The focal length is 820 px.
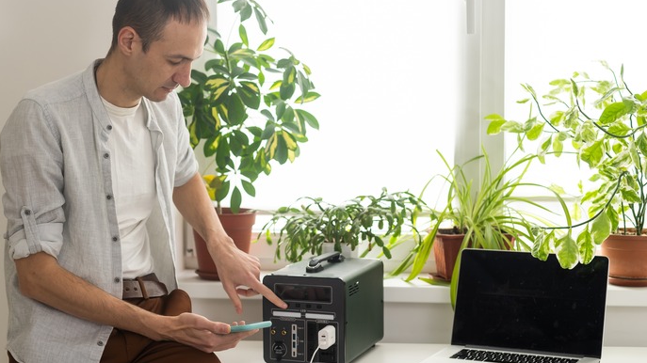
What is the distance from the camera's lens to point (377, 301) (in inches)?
87.1

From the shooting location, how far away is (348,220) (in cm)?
229

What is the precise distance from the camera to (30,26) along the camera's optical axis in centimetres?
213

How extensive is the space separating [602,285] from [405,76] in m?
0.89

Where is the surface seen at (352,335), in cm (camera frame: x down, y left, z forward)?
(39, -7, 204)

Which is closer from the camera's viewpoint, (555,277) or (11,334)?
(11,334)

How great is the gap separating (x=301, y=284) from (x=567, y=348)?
0.69 metres

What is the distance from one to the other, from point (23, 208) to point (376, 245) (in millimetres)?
1192

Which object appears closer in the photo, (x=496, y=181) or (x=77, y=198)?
(x=77, y=198)

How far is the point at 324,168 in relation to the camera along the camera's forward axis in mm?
2598

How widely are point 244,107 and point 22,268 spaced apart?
0.86 m

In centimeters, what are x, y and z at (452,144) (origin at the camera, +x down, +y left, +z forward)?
(-12, -40, 256)

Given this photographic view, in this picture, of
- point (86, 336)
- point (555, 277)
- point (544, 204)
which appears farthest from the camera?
point (544, 204)

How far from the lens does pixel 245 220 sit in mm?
2450

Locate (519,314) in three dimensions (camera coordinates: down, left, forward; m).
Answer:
(0.35, -0.51, 2.13)

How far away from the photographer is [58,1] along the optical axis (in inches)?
86.0

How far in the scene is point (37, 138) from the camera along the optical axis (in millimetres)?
1699

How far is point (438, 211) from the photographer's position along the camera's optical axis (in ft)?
8.38

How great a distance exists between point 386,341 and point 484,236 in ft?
1.38

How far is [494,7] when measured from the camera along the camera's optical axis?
2.49 metres

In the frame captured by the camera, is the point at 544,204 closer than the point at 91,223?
No

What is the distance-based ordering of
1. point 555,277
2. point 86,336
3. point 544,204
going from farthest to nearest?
1. point 544,204
2. point 555,277
3. point 86,336

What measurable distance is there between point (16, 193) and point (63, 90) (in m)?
0.26
